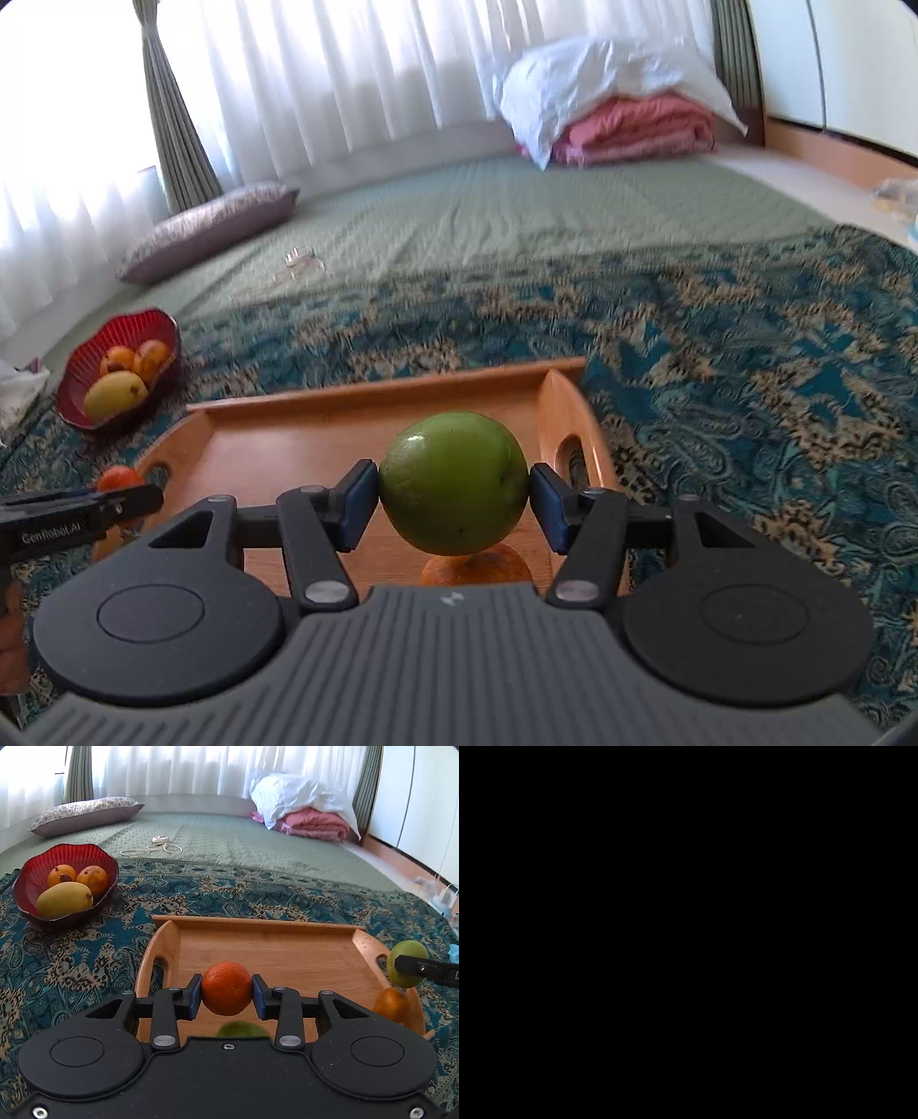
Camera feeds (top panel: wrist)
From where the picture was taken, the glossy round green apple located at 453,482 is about 122 mm away.
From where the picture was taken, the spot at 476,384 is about 328 mm away.
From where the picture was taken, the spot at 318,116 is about 1369 mm away.
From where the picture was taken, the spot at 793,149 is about 938 mm away.
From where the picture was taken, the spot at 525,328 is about 413 mm away.
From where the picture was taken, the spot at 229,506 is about 81 mm away.
